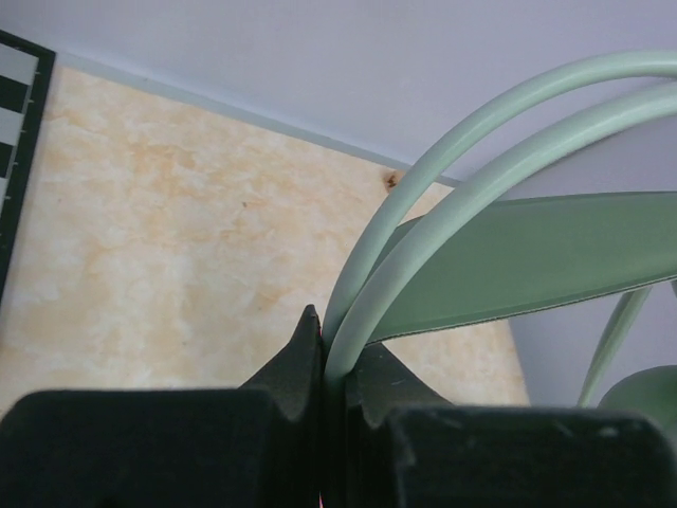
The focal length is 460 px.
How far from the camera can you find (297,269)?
0.603 m

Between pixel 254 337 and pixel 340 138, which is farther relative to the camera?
pixel 340 138

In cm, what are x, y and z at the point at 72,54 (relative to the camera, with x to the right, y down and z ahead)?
(-29.7, -22.3, 50.4)

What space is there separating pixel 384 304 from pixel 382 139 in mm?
715

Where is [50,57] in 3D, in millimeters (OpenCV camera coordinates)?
(-297, -202, 465)

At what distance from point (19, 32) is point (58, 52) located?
3.7 centimetres

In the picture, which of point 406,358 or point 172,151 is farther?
point 406,358

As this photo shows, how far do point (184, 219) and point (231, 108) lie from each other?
0.636ft

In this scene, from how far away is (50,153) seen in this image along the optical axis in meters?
0.453

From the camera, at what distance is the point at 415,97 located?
68.6cm

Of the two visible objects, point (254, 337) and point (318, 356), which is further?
point (254, 337)

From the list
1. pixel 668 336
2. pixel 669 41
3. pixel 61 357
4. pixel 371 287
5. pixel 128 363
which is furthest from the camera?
pixel 668 336

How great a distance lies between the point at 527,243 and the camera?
11.1 centimetres

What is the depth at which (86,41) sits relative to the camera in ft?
1.642

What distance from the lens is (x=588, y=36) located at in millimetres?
619

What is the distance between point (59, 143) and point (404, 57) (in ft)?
1.396

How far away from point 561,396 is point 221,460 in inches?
37.70

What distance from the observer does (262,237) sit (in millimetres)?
586

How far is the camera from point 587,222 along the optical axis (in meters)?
0.110

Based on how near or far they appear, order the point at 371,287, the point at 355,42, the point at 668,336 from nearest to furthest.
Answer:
1. the point at 371,287
2. the point at 355,42
3. the point at 668,336

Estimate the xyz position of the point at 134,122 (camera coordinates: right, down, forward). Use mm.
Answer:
(-236, -152, 526)

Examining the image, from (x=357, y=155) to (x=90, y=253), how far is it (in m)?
0.455

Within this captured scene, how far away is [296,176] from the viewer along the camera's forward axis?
0.662m
